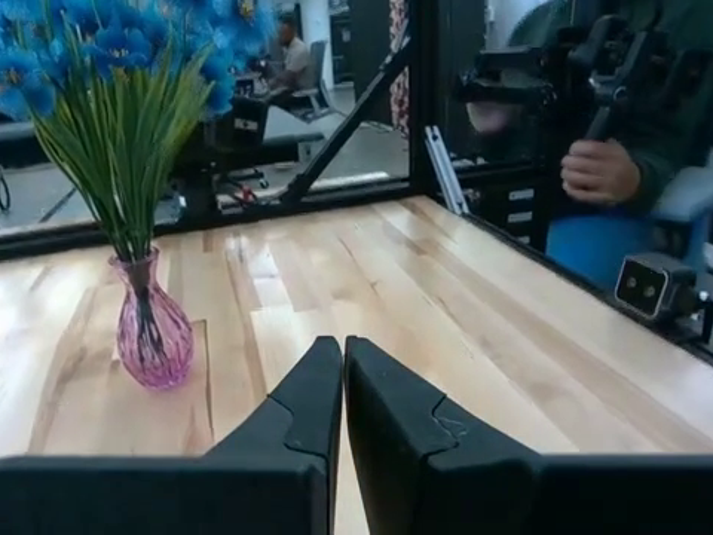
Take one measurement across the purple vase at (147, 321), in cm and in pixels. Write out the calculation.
True size: about 5.2 cm
Edge pixels: (118, 330), (184, 311)
Apparent size = sqrt((184 - 118)^2 + (330 - 311)^2) = 69 px
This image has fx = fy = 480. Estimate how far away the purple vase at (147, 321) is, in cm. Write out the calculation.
Distance = focal length * true size / apparent size = 480 * 5.2 / 69 = 36.2 cm
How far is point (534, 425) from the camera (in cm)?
31.6
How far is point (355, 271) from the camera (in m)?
0.556
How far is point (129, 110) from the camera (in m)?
0.273
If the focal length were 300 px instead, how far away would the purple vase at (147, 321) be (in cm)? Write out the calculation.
Distance = focal length * true size / apparent size = 300 * 5.2 / 69 = 22.6 cm
